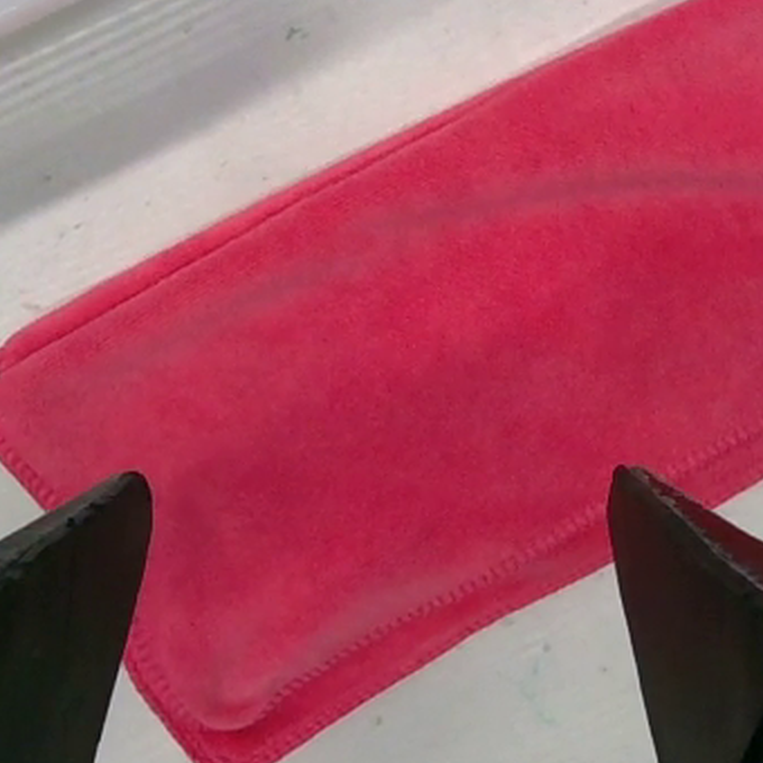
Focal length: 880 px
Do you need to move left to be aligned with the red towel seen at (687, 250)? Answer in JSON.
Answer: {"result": false}
